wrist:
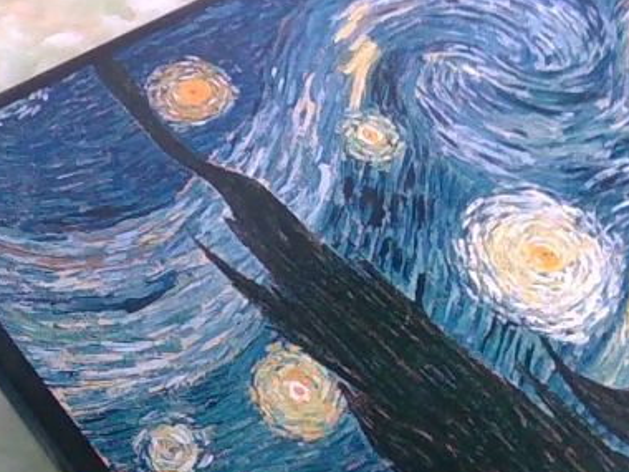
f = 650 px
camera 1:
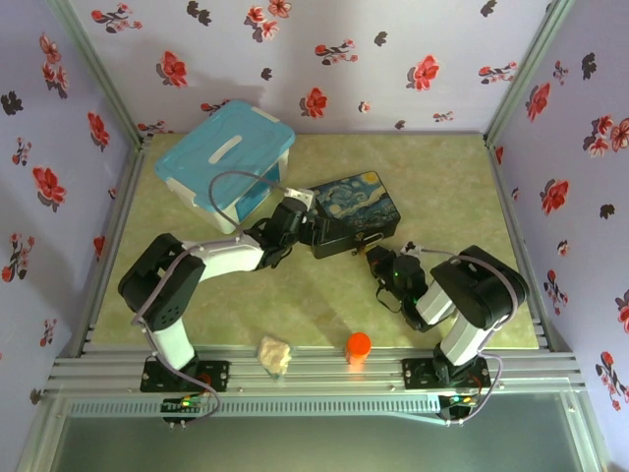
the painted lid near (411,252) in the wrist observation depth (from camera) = 12.0 centimetres
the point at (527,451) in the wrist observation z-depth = 10.3 centimetres
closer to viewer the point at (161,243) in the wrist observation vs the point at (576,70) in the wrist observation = the point at (161,243) in the wrist observation
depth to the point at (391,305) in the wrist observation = 11.3 centimetres
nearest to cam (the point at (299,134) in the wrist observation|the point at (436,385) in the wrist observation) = the point at (436,385) in the wrist observation
